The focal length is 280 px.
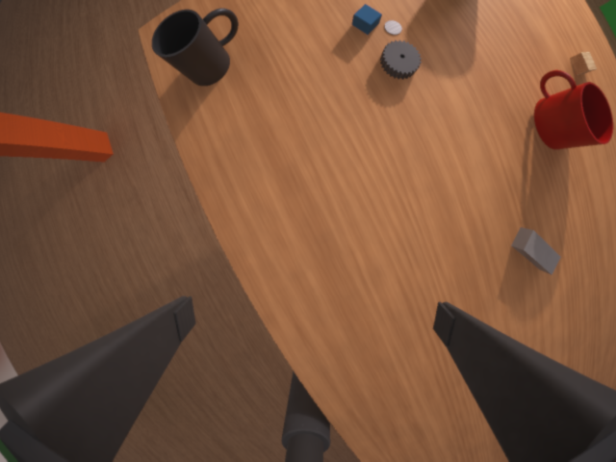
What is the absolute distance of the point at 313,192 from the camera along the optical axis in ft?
1.174

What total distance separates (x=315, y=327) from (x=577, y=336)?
0.570m

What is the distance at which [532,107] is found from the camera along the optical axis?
314mm

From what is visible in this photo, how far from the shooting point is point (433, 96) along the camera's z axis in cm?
32.8

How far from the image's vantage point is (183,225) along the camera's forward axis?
52.31 inches

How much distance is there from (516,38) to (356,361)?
23.74 inches

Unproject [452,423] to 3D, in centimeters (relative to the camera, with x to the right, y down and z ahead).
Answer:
(28.1, 38.4, 40.5)

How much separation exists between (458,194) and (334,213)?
177mm

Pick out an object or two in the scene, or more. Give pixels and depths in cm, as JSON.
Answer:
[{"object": "gear", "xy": [400, 60], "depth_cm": 30.2}, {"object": "coin", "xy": [393, 27], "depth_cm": 31.3}, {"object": "mug", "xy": [201, 52], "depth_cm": 26.2}, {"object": "cube", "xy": [366, 19], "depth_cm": 29.1}, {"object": "block", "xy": [535, 250], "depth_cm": 31.6}]

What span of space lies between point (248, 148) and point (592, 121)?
1.766ft

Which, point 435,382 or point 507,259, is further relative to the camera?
point 435,382

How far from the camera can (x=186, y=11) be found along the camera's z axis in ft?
0.753

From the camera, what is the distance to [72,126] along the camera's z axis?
39.13 inches

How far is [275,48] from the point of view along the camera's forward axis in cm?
33.1

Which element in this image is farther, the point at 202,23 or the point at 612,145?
the point at 612,145

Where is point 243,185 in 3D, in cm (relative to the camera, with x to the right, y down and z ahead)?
(-8.7, -6.1, 36.2)

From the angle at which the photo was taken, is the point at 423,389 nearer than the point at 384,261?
No

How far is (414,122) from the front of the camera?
13.21 inches
